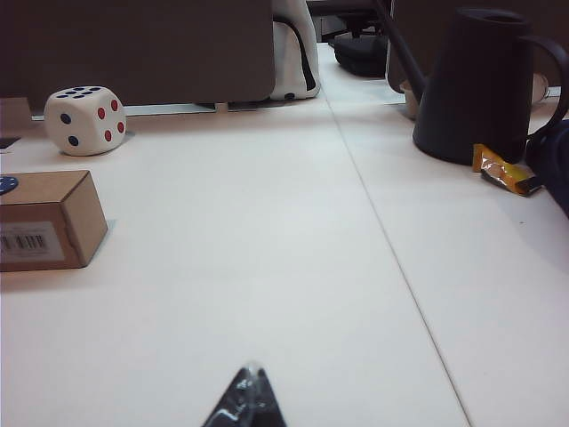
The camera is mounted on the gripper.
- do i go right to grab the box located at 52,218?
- nope
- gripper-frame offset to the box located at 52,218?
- left: 19.3 centimetres, then down: 9.9 centimetres, then forward: 21.9 centimetres
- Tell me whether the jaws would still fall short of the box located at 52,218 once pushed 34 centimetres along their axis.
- nope
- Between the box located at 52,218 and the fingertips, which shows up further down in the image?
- the fingertips
